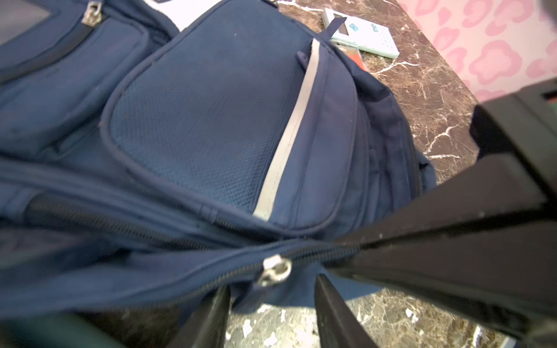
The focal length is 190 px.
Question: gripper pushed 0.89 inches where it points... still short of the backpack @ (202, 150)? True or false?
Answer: true

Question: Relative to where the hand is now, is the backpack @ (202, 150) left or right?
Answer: From what I can see, left.

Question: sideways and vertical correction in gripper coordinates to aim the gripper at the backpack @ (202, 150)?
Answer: Move 1.6 inches left and 1.9 inches up.

